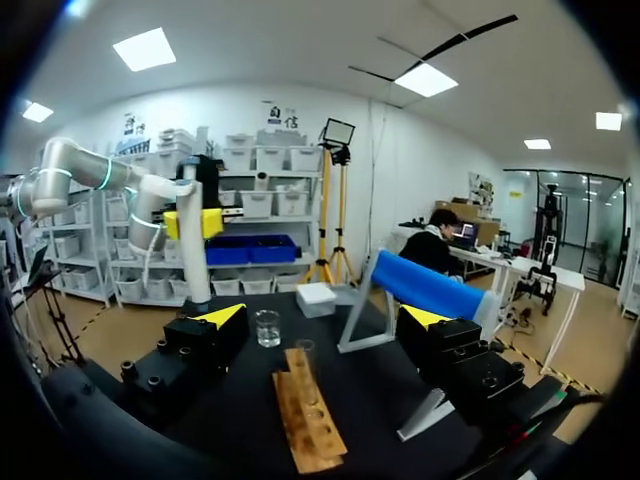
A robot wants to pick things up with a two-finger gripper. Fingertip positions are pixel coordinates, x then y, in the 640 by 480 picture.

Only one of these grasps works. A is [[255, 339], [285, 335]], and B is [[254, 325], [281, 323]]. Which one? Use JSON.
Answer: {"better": "B", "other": "slips"}

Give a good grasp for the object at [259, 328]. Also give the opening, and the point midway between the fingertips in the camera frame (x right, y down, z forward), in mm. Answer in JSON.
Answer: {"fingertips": [[252, 327], [283, 324]], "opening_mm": 79, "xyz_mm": [-143, 235, 487]}

